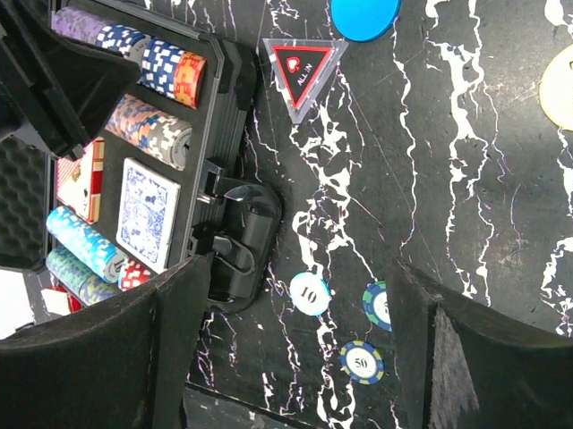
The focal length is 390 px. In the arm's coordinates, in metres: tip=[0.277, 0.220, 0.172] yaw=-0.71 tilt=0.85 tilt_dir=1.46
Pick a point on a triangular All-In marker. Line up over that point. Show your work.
Triangular All-In marker: at (304, 60)
Where the gripper would land: (418, 204)
Error right in the image ≈ -0.088 m
Error up in the image ≈ 0.105 m
Image right, in the arm's axes = (cos(yaw), sin(yaw)) = (cos(-0.71), sin(-0.71)) = (0.758, -0.652)
Image up, in the arm's axes = (-sin(yaw), cos(yaw)) = (0.652, 0.758)
Move = error right × image right + error up × image up = -0.088 × (0.758, -0.652) + 0.105 × (0.652, 0.758) = (0.002, 0.137) m
Target = tip + move = (0.277, 0.220) + (0.002, 0.137) = (0.279, 0.357) m
Distance to move = √(0.002² + 0.137²) = 0.137 m
Lined up to begin with (within 0.02 m)? 0.137 ≥ 0.02, so no
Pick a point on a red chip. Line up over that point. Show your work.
Red chip: at (139, 270)
Where the gripper would land: (418, 204)
Error right in the image ≈ -0.253 m
Error up in the image ≈ -0.079 m
Image right, in the arm's axes = (cos(yaw), sin(yaw)) = (cos(-0.71), sin(-0.71)) = (0.758, -0.652)
Image up, in the arm's axes = (-sin(yaw), cos(yaw)) = (0.652, 0.758)
Move = error right × image right + error up × image up = -0.253 × (0.758, -0.652) + (-0.079) × (0.652, 0.758) = (-0.243, 0.105) m
Target = tip + move = (0.277, 0.220) + (-0.243, 0.105) = (0.034, 0.325) m
Distance to move = √((-0.243)² + 0.105²) = 0.265 m
Lined up to begin with (within 0.02 m)? 0.265 ≥ 0.02, so no
